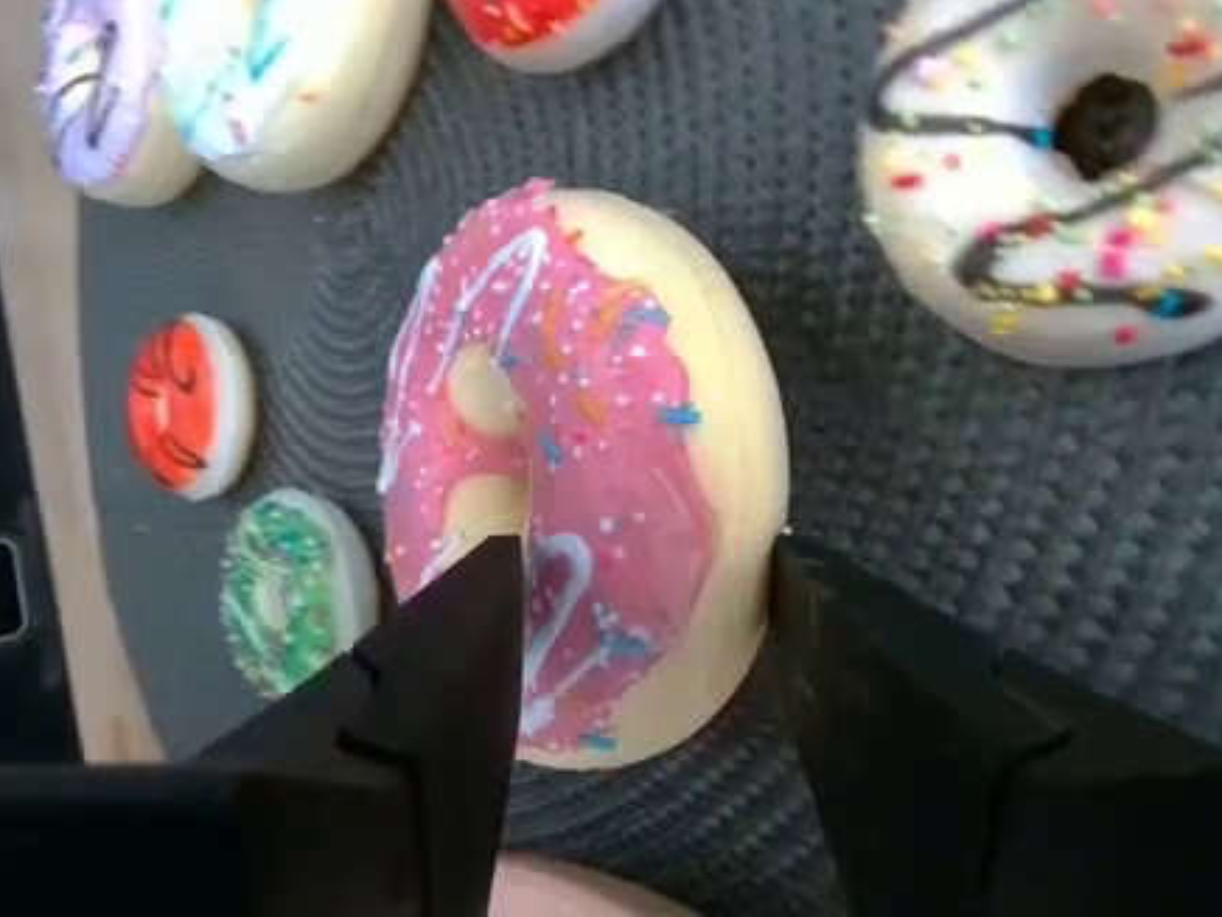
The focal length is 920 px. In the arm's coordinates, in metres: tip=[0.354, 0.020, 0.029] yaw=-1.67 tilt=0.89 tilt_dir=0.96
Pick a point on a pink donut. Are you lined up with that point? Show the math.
Pink donut: at (626, 621)
Where the gripper would land if it went straight down: (664, 574)
Error right in the picture ~ 0.000 m
Error up in the picture ~ -0.005 m
Picture right, in the arm's axes = (cos(yaw), sin(yaw)) = (cos(-1.67), sin(-1.67)) = (-0.099, -0.995)
Picture up, in the arm's axes = (-sin(yaw), cos(yaw)) = (0.995, -0.099)
Move = error right * picture right + error up * picture up = 0.000 * (-0.099, -0.995) + (-0.005) * (0.995, -0.099) = (-0.005, 0.000) m
Target = tip + move = (0.354, 0.020) + (-0.005, 0.000) = (0.349, 0.020) m
Distance to move = sqrt((-0.005)**2 + 0.000**2) = 0.005 m
Lined up (within 0.02 m)? 0.005 < 0.02, so yes
